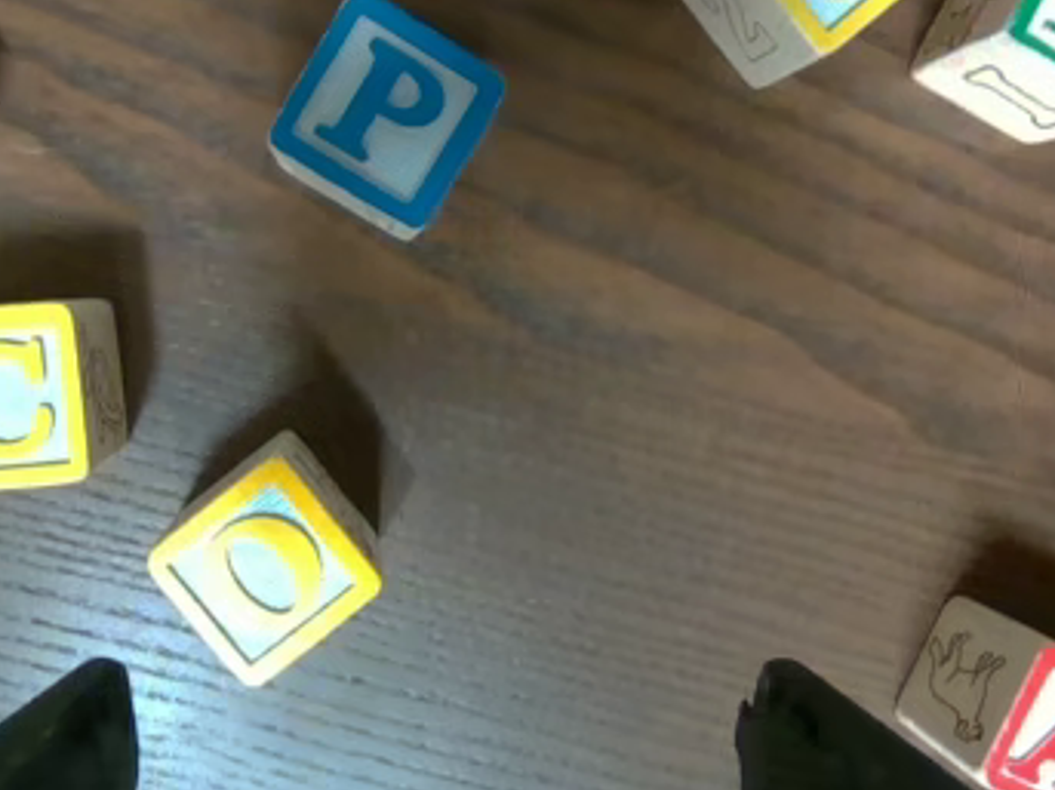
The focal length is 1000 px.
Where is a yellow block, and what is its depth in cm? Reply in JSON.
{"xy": [262, 570], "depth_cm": 16.7}
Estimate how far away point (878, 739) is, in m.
0.075
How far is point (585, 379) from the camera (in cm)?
20.0
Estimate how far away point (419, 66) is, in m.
0.163
